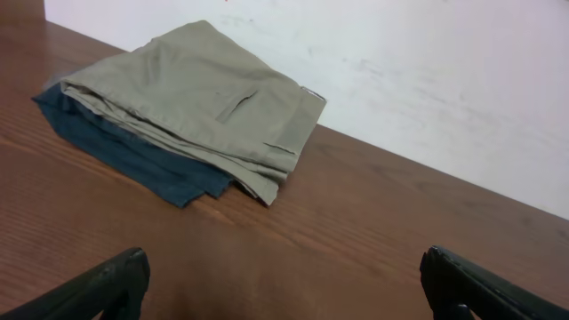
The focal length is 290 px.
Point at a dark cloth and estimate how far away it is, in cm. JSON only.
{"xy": [179, 177], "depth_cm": 31.7}
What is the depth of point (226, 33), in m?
0.525
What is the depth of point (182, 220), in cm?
29.0
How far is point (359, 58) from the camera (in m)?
0.522
